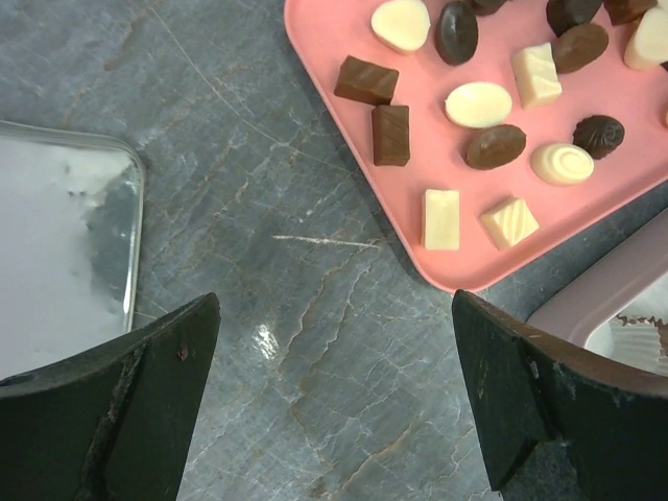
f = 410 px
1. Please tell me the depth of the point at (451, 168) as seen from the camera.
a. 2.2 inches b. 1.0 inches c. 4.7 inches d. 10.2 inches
d.
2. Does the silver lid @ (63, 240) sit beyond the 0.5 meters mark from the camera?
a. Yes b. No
b.
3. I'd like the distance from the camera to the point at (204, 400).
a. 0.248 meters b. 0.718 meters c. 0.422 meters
a.
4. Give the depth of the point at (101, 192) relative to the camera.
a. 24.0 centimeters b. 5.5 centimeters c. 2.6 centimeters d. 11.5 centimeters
a.
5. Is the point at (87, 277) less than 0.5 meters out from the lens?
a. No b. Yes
b.
